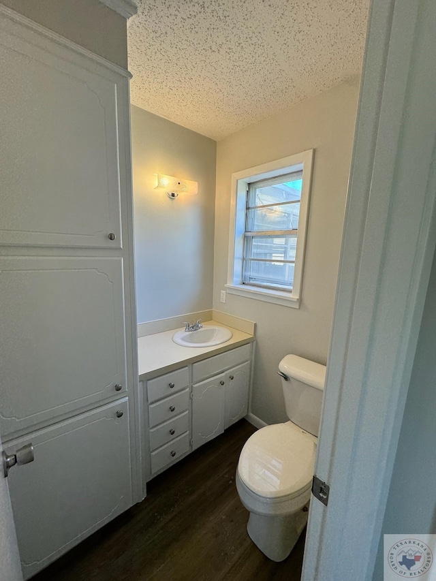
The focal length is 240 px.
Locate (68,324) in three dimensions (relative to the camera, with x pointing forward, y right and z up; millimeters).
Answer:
(1018, -636, -145)

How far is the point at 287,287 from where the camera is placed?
6.22 ft

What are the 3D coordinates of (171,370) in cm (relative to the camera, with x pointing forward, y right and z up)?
(150, -29, -50)

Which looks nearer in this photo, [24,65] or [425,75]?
[425,75]

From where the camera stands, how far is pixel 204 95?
151 centimetres

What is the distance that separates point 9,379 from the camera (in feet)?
2.95

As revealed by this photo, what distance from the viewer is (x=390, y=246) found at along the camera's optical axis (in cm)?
43

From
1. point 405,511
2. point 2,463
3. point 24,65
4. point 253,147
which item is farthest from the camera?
point 253,147

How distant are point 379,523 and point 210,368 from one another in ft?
4.06

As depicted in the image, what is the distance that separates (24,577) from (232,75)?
8.55 feet

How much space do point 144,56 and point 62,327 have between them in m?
1.40

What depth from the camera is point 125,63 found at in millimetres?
1047

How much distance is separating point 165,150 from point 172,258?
2.69ft

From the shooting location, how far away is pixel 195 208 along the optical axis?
2086mm

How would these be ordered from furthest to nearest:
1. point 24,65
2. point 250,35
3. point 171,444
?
point 171,444
point 250,35
point 24,65

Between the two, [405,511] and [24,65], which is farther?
[24,65]

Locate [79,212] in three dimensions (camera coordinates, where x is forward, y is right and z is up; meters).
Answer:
(0.99, -0.58, 0.33)

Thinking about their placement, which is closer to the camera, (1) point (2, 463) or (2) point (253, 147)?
(1) point (2, 463)

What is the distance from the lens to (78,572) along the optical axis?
114 centimetres

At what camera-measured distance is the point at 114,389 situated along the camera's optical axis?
1188 millimetres

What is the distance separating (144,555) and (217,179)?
2570 millimetres

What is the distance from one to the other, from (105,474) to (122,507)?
278 mm

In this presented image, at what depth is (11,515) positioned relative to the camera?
633 millimetres
